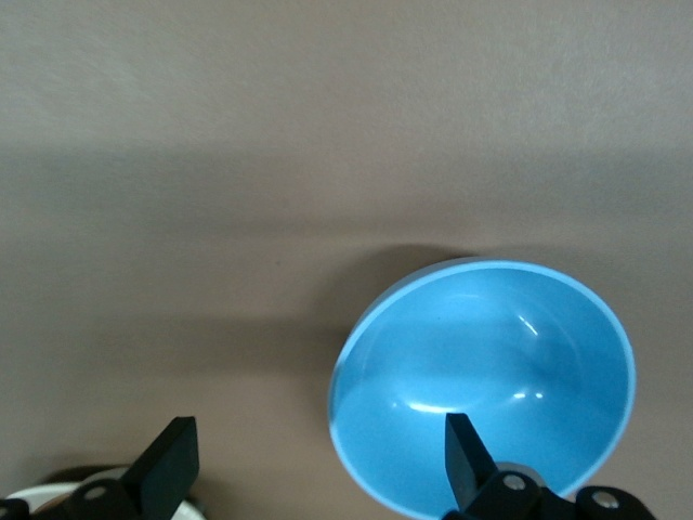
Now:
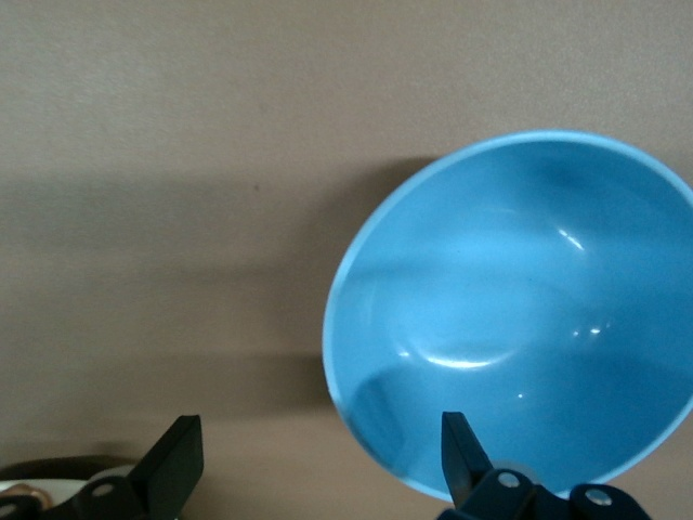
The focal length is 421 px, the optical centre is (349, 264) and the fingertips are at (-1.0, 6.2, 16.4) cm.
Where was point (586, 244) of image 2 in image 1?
[537, 325]
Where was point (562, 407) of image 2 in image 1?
[516, 441]
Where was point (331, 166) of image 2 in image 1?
[343, 247]
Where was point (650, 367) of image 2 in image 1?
[582, 418]
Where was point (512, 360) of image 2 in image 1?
[477, 408]
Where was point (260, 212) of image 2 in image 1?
[280, 282]
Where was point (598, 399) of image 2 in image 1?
[542, 440]
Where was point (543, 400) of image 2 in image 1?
[499, 440]
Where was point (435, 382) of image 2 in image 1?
[416, 425]
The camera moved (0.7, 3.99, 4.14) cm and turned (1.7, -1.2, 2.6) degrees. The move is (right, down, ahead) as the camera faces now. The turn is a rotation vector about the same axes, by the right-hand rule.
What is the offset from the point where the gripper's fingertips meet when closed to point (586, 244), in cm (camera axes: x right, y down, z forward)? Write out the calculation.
Same point in image 1: (537, 325)
Lens distortion: small
Corrected for the turn = (537, 325) rotated by (-1.7, 1.2, -2.6) degrees = (551, 330)
Shift in y = 330 - 244 = 86 px
Pixels from centre = 330 - 264 = 66 px
Depth = (focal length * move down - pixels from centre * move ahead) / shift = (421 * 3.99 - 66 * 4.14) / 86 = (1679.79 - 273.24) / 86 = 1406.55 / 86 = 16.4 cm
Right of the camera = (x - centre x) * depth / focal length = (586 - 349) * 16.4 / 421 = 9.2 cm
Down from the camera = (y - centre y) * depth / focal length = (244 - 264) * 16.4 / 421 = -0.8 cm
From the fingertips = (right, down, depth) - fingertips = (9.2, -0.8, 16.4) - (-1.0, 6.2, 16.4) = (10.2, -7.0, 0.0) cm
Would the fingertips close on that exact spot? no
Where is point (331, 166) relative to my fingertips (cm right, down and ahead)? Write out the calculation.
Same point in image 1: (343, 247)
Lens distortion: small
Corrected for the turn = (343, 247) rotated by (-1.7, 1.2, -2.6) degrees = (351, 260)
Shift in y = 260 - 166 = 94 px
Pixels from centre = 260 - 264 = -4 px
Depth = (focal length * move down - pixels from centre * move ahead) / shift = (421 * 3.99 - (-4) * 4.14) / 94 = (1679.79 - (-16.56)) / 94 = 1696.35 / 94 = 18.0 cm
Right of the camera = (x - centre x) * depth / focal length = (331 - 349) * 18.0 / 421 = -0.8 cm
Down from the camera = (y - centre y) * depth / focal length = (166 - 264) * 18.0 / 421 = -4.2 cm
From the fingertips = (right, down, depth) - fingertips = (-0.8, -4.2, 18.0) - (-1.0, 6.2, 16.4) = (0.2, -10.4, 1.6) cm
Would the fingertips close on that exact spot? no
